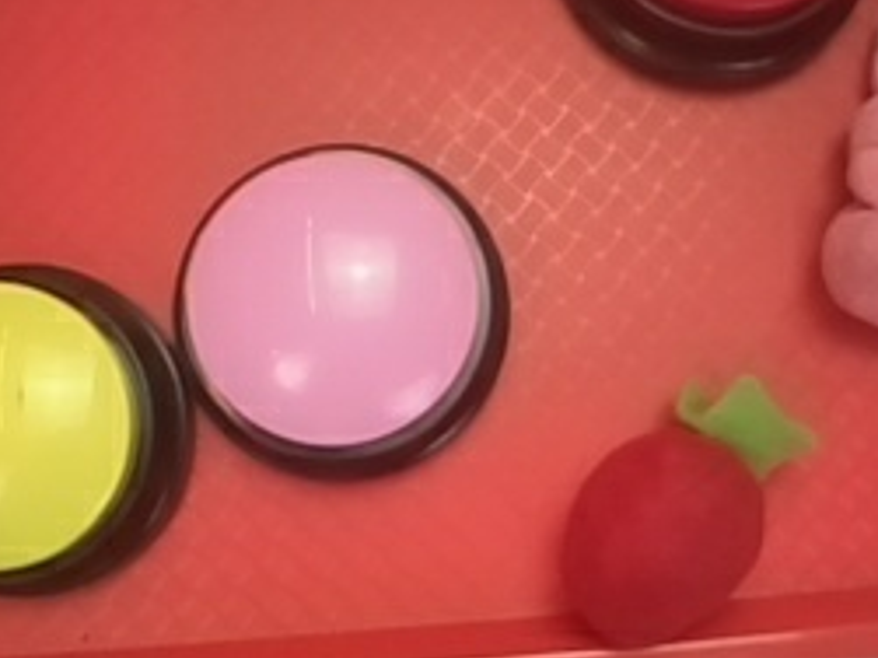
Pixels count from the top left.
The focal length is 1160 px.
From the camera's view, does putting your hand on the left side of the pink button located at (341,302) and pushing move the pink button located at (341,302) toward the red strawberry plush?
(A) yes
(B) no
A
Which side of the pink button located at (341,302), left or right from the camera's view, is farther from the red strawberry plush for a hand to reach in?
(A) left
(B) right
A
